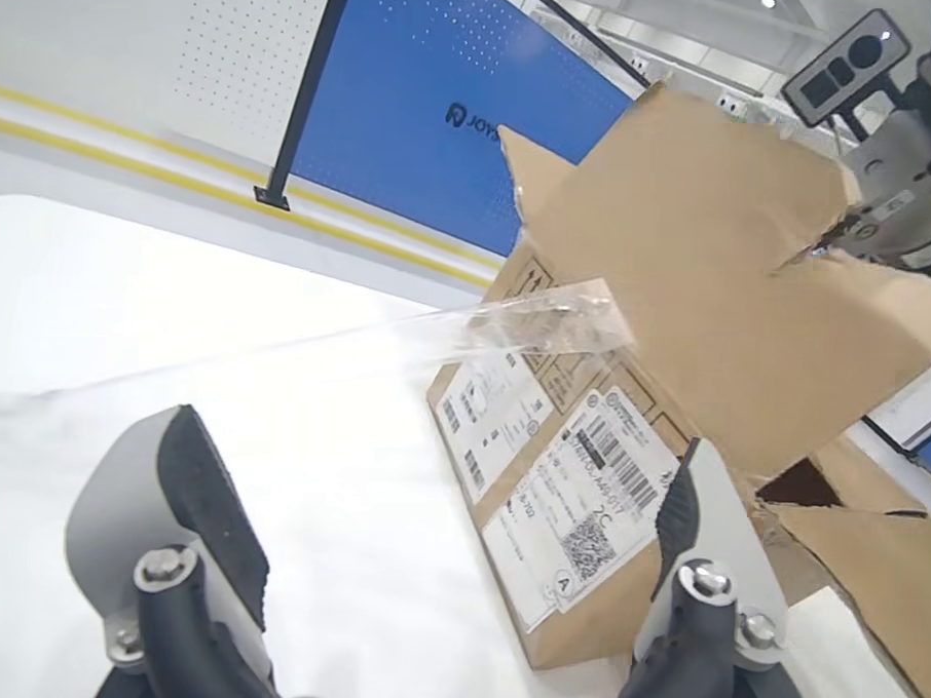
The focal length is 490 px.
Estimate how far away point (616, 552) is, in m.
0.239
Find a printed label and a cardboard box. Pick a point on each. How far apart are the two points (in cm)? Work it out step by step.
Printed label: pixel (583, 510), depth ≈ 25.8 cm
Cardboard box: pixel (687, 205), depth ≈ 25.0 cm
Gap in the image plane ≈ 16.7 cm
Depth gap = 25.8 - 25.0 = 0.8 cm
Total distance = √(gap in the image plane² + depth gap²) = √(16.7² + 0.8²) = 16.7 cm
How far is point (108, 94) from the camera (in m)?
1.644
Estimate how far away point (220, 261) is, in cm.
42.5
